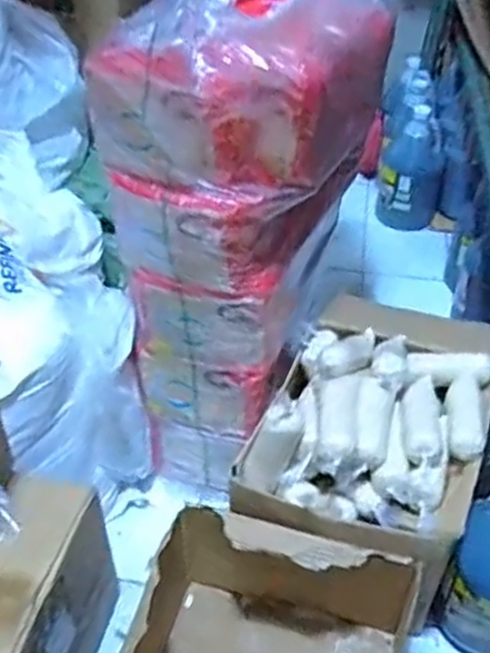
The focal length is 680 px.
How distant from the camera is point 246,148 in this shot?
0.779 meters

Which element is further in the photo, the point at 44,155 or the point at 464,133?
the point at 464,133

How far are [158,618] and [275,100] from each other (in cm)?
68.3

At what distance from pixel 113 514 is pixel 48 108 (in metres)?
0.747

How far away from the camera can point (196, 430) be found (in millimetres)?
1009

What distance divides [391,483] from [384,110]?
4.076 feet

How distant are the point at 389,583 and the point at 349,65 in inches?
28.85

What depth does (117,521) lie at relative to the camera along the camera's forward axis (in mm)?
1056

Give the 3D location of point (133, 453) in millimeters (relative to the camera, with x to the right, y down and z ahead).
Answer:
(-170, 194, 1050)

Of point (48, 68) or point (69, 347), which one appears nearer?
point (69, 347)

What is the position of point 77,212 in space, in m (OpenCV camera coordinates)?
(-0.281, -0.192, 1.158)

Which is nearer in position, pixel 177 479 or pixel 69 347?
pixel 69 347

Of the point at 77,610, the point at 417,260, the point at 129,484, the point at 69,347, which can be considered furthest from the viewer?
the point at 417,260

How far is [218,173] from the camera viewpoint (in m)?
0.788

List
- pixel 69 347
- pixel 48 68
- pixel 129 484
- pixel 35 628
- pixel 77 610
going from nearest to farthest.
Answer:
pixel 35 628
pixel 77 610
pixel 69 347
pixel 129 484
pixel 48 68

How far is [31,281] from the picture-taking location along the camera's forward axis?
101.5 centimetres

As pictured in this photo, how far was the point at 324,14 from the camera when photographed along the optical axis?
0.875 meters

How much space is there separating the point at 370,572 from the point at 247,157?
630 millimetres

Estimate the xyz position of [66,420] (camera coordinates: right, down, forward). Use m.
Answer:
(-0.245, 0.130, 0.952)

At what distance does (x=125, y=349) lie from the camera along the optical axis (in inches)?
37.02

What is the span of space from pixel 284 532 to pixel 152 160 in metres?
0.472

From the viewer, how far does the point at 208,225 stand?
80.0 centimetres

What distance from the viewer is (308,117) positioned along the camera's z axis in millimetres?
786
